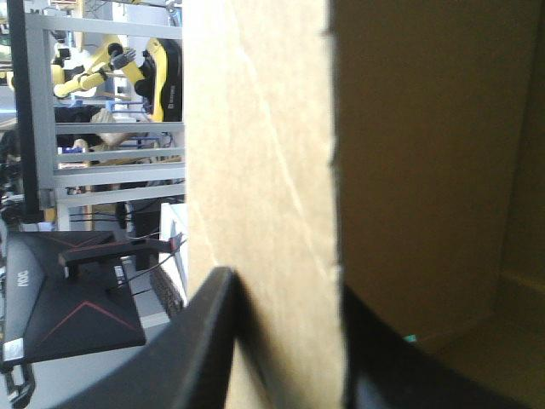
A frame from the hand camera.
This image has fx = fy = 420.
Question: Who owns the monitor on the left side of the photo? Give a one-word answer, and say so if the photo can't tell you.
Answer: Unknown

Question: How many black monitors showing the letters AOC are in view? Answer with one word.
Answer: One

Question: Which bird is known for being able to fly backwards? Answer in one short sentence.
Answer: The hummingbird can fly backwards.

Question: Give me the range from the camera to the spot at (255, 129).
Answer: The depth is 0.092m.

Question: Camera-wise, the board at pixel (256, 170) or the spot at (404, 369), which is closer?
Answer: The spot at (404, 369) is the nearer one.

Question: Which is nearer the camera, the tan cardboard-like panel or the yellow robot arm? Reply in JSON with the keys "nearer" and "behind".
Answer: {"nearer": "tan cardboard-like panel", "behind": "yellow robot arm"}

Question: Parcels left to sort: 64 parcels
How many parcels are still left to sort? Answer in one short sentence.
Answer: There are 64 parcels left to sort.

